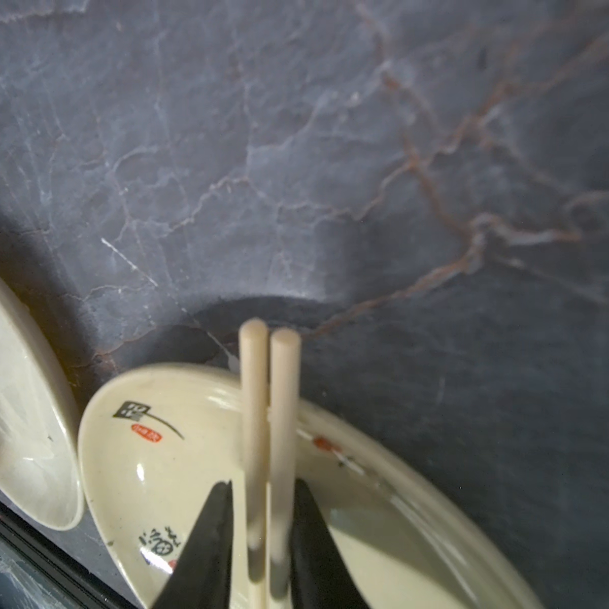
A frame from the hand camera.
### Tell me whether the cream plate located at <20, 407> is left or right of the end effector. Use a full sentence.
Relative to my fingers, the cream plate located at <20, 407> is on my left.

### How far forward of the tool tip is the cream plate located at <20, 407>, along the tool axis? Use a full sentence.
Projected onto the approach axis, the distance from the fingertips to the cream plate located at <20, 407> comes to 7.3 cm.

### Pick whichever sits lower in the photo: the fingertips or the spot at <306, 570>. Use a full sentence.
The spot at <306, 570> is lower in the photo.

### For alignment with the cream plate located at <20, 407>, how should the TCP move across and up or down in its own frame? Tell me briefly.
It's 12.6 cm to the left and 3.6 cm down.

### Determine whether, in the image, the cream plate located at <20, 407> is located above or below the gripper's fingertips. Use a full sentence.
The cream plate located at <20, 407> appears above the gripper's fingertips in the image.

